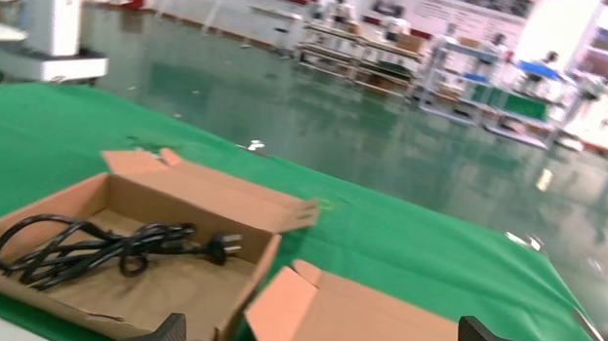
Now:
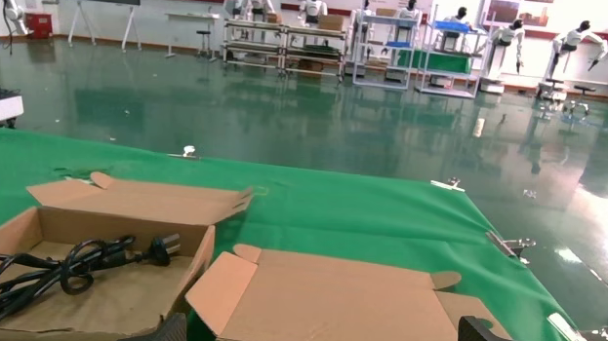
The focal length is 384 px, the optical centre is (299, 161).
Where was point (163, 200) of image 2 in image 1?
[227, 192]
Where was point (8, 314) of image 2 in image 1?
[62, 280]
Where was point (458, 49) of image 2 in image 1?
[539, 94]
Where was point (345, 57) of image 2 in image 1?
[417, 81]
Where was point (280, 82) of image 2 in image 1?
[346, 92]
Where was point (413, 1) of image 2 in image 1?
[500, 36]
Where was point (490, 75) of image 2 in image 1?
[569, 128]
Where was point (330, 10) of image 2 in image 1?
[411, 30]
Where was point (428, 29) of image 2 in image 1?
[511, 68]
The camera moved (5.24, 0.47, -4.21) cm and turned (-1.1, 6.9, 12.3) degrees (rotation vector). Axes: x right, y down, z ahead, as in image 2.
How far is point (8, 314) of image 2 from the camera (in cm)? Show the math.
In image 1: (62, 280)
Lens distortion: small
Corrected for the turn = (62, 280) rotated by (1.1, -6.9, -12.3) degrees = (29, 338)
Parallax in y = 338 − 314 = 24 px
Pixels from centre = 338 − 161 = 177 px
Depth = (focal length × move down − pixels from centre × move ahead) / parallax = (384 × 0.47 − 177 × (-4.21)) / 24 = (180.48 − (-745.17)) / 24 = 925.65 / 24 = 38.6 cm
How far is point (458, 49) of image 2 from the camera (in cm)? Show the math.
In image 1: (539, 94)
Lens distortion: small
Corrected for the turn = (539, 94) rotated by (1.1, -6.9, -12.3) degrees = (461, 49)
Parallax in x = 461 − 458 = 3 px, too small to triangulate
Estimated depth ≈ 602.1 cm
